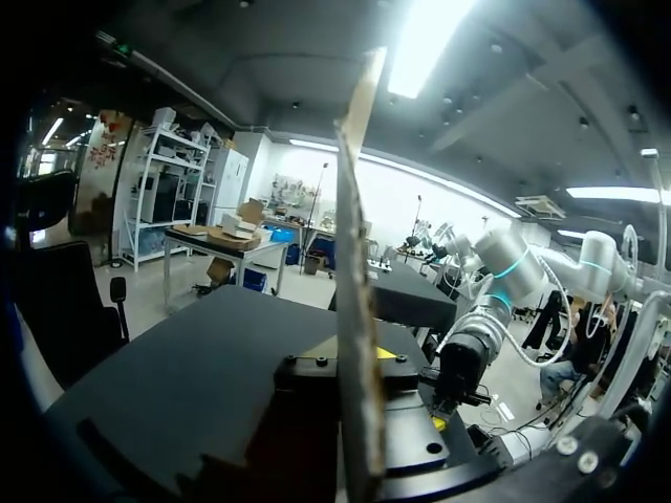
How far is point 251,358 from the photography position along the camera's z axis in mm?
400

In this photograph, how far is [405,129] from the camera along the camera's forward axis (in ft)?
12.61

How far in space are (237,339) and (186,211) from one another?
3140 millimetres

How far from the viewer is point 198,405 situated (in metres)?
0.23

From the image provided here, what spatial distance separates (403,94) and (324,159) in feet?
10.45

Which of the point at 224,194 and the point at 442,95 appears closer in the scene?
the point at 442,95

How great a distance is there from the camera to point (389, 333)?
2.249 ft

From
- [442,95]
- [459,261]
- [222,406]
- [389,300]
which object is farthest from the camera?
[442,95]

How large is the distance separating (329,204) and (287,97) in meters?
2.52

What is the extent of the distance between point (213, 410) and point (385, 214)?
4844 mm

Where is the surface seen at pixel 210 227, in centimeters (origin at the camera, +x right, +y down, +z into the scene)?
(-111.7, -25.9, 156.7)

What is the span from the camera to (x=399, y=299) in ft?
3.92

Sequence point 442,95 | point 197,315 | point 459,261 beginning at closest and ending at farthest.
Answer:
point 197,315
point 459,261
point 442,95

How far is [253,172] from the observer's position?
403.5 cm

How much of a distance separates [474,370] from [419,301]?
982 mm

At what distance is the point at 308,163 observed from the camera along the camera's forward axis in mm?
4649

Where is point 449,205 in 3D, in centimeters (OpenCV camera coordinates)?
(252.3, -129.8, 484.2)

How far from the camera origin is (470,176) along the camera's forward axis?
4253mm

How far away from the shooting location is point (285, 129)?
395.5 centimetres

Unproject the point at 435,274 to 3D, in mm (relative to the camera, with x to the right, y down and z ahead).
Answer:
(1809, 297, 4171)

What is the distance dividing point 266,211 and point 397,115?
3320 millimetres

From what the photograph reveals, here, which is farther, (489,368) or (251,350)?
(489,368)

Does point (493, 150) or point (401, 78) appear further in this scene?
point (493, 150)
